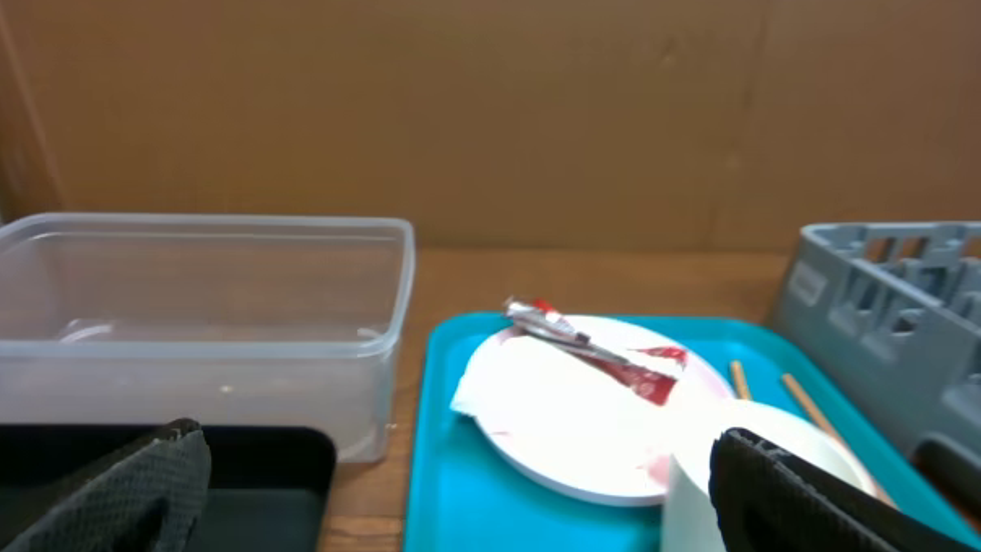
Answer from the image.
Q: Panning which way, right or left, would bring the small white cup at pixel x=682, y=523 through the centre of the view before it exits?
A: right
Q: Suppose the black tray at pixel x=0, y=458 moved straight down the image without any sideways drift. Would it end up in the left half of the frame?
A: yes
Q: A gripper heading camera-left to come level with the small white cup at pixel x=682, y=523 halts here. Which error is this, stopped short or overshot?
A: overshot
